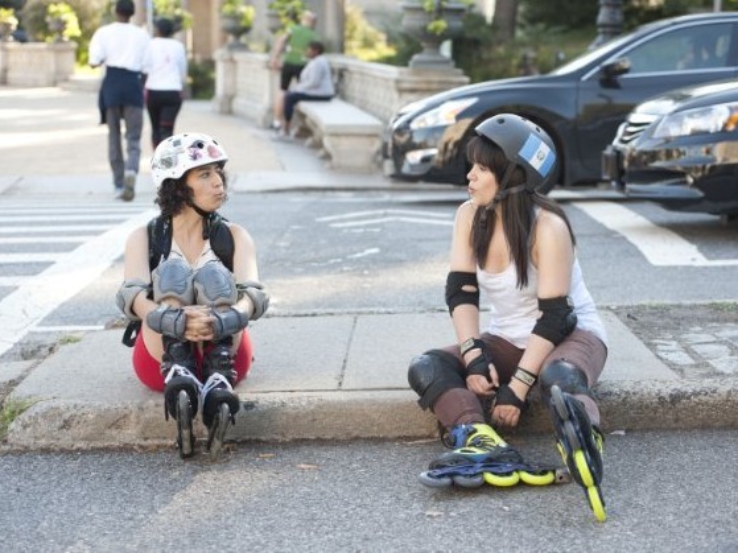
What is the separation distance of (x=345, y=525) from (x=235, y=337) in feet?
3.93

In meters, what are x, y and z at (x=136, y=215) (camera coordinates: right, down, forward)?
(-2.16, -0.57, 12.47)

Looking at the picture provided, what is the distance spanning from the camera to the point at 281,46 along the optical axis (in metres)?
21.8

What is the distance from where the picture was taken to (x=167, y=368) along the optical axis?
5063 millimetres

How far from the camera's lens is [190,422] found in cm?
483

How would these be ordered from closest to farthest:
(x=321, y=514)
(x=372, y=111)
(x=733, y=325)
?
(x=321, y=514), (x=733, y=325), (x=372, y=111)

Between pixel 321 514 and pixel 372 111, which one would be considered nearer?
pixel 321 514

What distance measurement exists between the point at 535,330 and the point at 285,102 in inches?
620

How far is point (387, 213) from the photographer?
40.3ft

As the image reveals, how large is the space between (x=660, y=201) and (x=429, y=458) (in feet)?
18.5

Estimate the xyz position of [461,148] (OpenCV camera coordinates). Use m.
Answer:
(0.86, -1.20, 12.52)

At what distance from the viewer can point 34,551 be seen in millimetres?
4167

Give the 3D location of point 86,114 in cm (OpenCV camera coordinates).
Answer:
(-516, -297, 2445)

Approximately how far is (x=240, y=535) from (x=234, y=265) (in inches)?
56.9

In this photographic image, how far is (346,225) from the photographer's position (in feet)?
37.9

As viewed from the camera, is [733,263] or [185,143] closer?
[185,143]

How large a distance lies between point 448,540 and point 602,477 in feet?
2.12

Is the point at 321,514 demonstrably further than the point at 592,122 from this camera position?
No

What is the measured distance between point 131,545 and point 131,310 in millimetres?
1251

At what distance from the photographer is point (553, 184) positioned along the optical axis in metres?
12.4

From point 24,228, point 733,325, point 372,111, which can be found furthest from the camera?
point 372,111

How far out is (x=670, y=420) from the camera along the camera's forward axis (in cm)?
527

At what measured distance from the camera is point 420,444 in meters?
5.18
